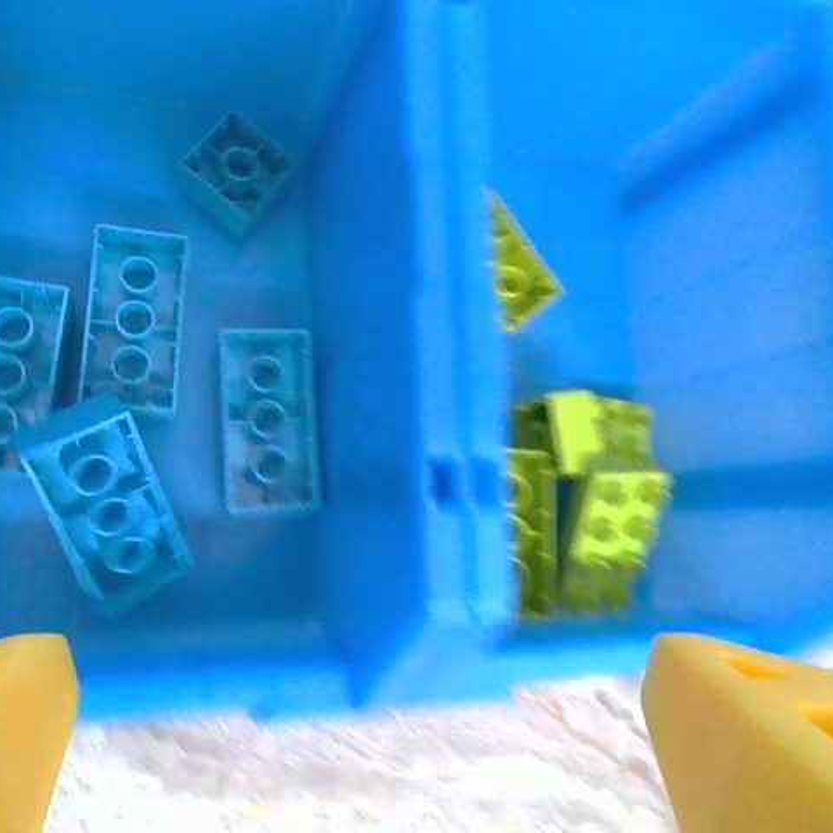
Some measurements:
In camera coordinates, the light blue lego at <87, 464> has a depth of 211 mm.
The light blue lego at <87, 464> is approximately 34 mm in width.
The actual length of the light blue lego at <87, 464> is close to 65 mm.
